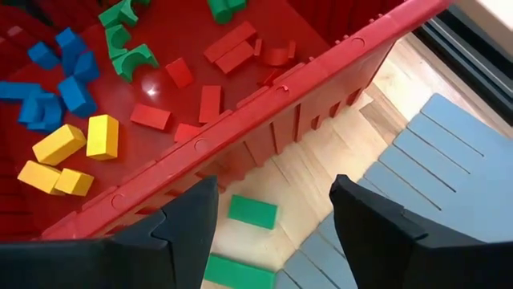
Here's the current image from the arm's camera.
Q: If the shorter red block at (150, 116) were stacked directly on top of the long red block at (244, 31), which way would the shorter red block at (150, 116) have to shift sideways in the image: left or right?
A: Right.
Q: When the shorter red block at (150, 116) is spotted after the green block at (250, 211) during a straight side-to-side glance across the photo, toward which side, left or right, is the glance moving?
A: Left.
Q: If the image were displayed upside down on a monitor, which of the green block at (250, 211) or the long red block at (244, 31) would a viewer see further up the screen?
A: The green block.
